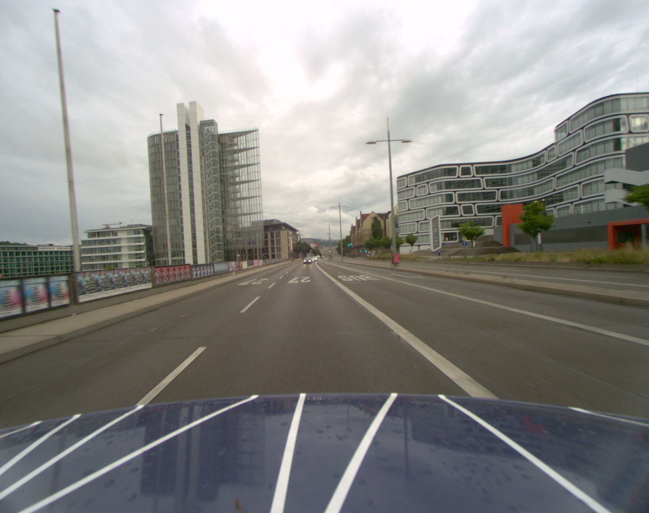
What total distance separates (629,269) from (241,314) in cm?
2293

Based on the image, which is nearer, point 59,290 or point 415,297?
point 59,290

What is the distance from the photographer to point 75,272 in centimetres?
756

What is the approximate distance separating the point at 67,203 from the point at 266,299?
7022 millimetres

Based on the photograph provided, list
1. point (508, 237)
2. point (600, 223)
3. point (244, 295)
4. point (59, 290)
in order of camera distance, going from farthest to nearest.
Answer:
point (508, 237) → point (600, 223) → point (244, 295) → point (59, 290)

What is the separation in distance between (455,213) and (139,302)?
80.3 m

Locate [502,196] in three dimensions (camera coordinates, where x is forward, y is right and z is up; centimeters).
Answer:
(7770, 4777, 1619)

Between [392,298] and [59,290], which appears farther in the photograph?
[392,298]

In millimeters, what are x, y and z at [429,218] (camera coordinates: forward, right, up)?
(79653, 29580, 10634)

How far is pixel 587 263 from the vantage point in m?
20.8

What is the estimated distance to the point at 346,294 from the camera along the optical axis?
10760 millimetres

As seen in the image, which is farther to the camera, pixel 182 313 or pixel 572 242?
pixel 572 242

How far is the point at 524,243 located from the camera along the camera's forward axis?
53.8 metres

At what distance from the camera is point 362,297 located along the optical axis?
32.5 feet

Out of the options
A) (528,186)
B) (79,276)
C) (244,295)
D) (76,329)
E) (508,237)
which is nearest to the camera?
(76,329)

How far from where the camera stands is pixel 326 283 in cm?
1490

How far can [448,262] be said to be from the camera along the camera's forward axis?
122ft

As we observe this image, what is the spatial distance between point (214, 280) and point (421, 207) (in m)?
73.8

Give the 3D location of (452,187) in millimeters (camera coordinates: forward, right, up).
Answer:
(76665, 34224, 18619)

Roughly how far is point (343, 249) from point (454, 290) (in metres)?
50.7

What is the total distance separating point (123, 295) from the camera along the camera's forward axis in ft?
29.5

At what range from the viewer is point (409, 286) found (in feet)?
41.9

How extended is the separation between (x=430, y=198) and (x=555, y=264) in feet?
196
